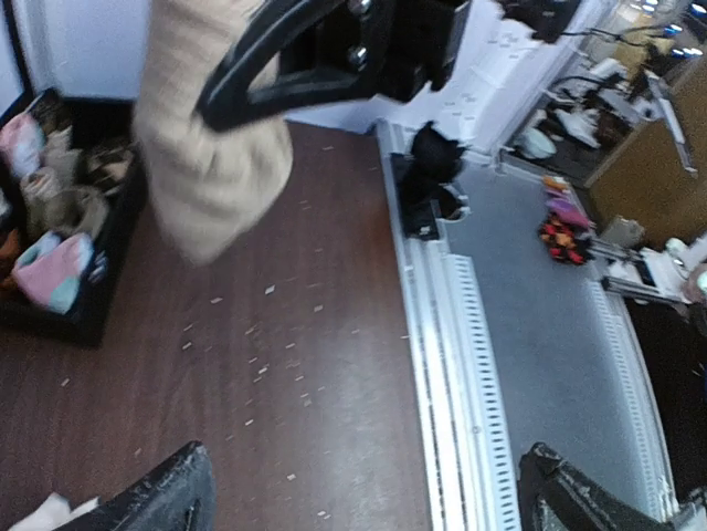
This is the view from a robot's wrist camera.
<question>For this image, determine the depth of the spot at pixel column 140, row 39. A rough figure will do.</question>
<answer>Depth: 511 millimeters.</answer>
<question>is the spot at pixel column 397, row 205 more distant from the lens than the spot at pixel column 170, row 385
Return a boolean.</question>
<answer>true</answer>
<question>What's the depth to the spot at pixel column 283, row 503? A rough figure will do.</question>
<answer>I'd say 326 millimeters.</answer>
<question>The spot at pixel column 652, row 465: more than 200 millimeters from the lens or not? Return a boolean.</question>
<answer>true</answer>
